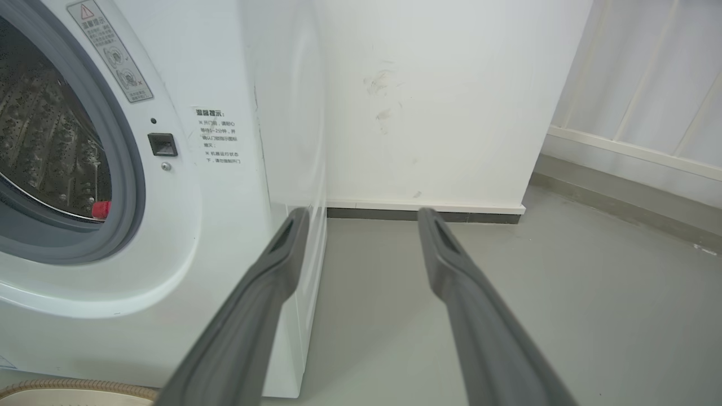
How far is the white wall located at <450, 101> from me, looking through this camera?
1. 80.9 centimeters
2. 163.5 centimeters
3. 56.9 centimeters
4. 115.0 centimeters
1. 80.9 centimeters
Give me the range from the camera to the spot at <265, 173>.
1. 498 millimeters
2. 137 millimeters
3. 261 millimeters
3. 261 millimeters
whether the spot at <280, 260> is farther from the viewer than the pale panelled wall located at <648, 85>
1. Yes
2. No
2. No
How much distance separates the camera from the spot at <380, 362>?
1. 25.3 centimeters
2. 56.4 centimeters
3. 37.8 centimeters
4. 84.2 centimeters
2. 56.4 centimeters
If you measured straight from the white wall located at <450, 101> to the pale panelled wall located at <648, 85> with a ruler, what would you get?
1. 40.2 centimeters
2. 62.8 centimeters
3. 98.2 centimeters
3. 98.2 centimeters
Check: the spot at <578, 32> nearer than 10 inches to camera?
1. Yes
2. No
2. No
